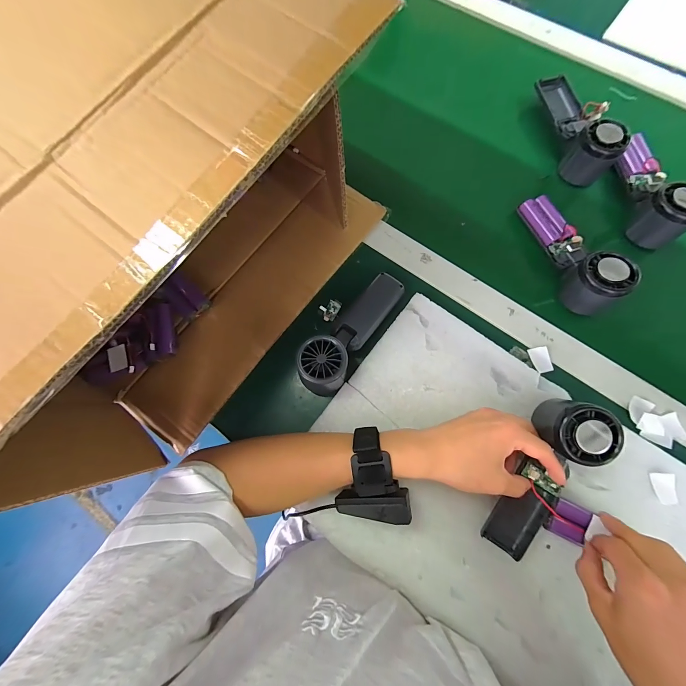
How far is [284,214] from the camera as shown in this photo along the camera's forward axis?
16.42 inches

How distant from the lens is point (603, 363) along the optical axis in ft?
1.147

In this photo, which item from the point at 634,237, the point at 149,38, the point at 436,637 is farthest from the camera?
the point at 634,237

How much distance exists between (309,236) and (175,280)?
0.178m

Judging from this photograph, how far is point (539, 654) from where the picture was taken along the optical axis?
0.920 feet

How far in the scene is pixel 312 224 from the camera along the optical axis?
0.405m

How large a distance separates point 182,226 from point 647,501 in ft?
1.570

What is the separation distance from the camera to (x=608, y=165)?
38.3 cm

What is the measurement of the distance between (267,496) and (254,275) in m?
0.260

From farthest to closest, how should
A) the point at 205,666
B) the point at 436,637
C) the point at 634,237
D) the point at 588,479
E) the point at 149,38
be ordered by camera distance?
the point at 634,237, the point at 588,479, the point at 436,637, the point at 149,38, the point at 205,666

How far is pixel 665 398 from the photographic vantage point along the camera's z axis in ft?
1.107

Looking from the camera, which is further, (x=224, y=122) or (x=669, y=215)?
(x=669, y=215)

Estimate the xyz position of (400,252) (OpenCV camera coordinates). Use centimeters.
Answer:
(7.5, -11.9, 39.9)

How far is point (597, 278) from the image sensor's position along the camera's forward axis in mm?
325

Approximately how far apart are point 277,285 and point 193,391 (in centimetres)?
16.2

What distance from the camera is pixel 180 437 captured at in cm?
35.2

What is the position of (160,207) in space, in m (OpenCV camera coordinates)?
(-0.108, -0.080, 0.178)

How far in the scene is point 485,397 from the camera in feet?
1.117

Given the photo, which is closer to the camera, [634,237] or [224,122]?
[224,122]

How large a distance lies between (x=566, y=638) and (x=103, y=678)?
14.52 inches

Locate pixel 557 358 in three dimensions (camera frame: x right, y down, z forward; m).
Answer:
(0.254, 0.019, 0.359)

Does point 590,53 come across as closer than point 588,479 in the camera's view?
No

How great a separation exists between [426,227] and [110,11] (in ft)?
1.342
